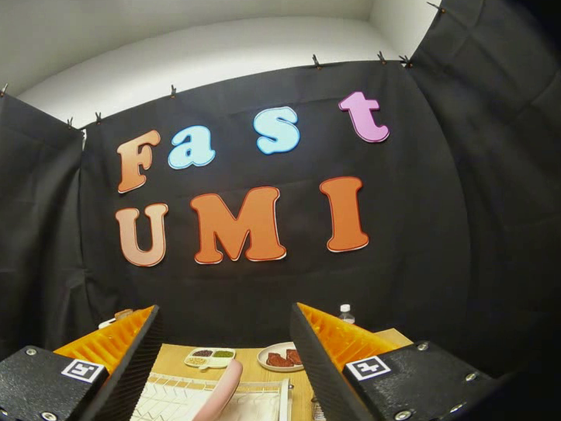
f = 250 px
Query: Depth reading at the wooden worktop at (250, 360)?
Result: 28.0 inches
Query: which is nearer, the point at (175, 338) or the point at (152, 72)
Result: The point at (175, 338)
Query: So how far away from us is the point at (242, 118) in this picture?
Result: 40.6 inches
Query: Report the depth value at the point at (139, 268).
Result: 36.5 inches
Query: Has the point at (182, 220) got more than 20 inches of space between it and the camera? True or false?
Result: True
